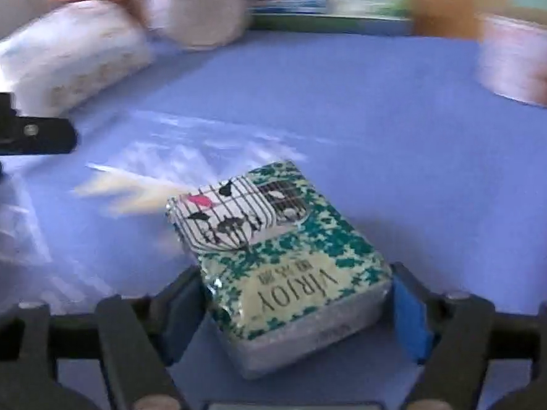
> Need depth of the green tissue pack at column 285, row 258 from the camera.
13.0 centimetres
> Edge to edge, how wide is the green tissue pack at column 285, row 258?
4.7 centimetres
